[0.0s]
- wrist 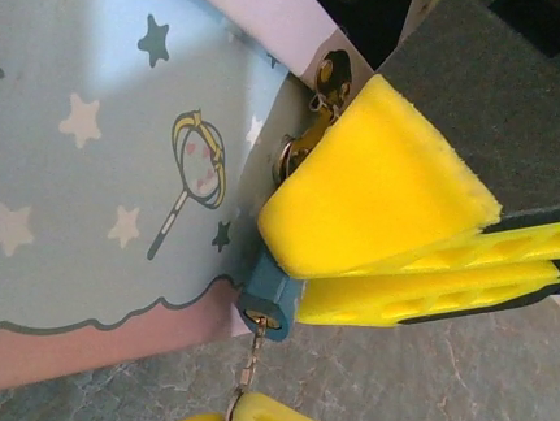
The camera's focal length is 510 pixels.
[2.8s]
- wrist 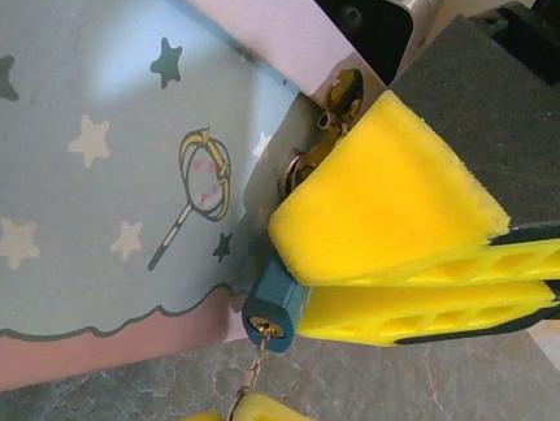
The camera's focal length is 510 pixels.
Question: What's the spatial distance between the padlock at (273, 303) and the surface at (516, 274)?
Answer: about 2.0 inches

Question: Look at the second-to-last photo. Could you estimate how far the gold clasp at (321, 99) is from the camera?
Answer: about 4.3 inches

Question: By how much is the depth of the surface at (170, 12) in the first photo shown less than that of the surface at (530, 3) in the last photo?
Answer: 3.4 inches

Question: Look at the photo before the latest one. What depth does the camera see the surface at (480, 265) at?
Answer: about 4.0 inches

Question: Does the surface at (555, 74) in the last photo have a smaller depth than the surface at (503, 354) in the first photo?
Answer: yes

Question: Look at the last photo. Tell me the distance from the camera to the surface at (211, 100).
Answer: about 3.3 inches

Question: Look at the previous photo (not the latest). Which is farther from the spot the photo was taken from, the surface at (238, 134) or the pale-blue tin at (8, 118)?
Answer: the surface at (238, 134)

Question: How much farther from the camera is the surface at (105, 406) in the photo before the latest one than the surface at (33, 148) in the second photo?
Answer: 5.0 inches

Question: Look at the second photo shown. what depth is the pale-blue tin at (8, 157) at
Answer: about 2.1 inches

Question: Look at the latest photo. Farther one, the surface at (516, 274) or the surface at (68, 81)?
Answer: the surface at (516, 274)

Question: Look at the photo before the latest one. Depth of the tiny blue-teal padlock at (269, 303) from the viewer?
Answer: about 3.7 inches

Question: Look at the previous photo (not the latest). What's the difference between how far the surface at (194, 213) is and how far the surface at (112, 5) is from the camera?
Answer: about 1.0 inches

